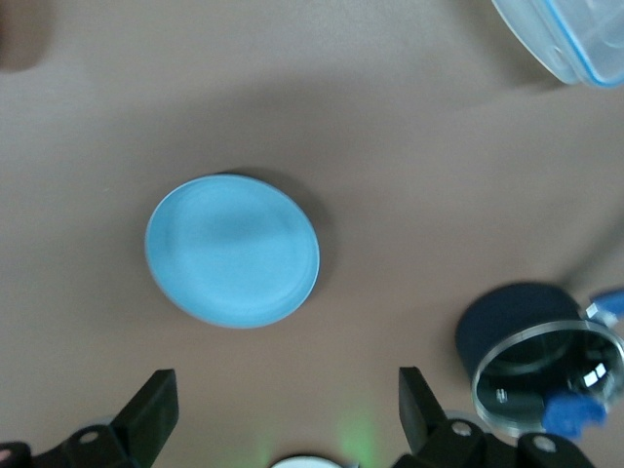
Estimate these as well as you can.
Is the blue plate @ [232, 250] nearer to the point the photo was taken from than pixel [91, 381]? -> yes
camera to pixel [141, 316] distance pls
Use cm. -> approx. 50.2 centimeters
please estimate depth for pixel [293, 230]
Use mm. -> approx. 435 millimeters
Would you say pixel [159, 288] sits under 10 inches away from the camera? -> no
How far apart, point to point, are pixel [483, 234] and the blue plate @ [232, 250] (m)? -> approx. 0.293 meters
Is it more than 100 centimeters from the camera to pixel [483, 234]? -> no
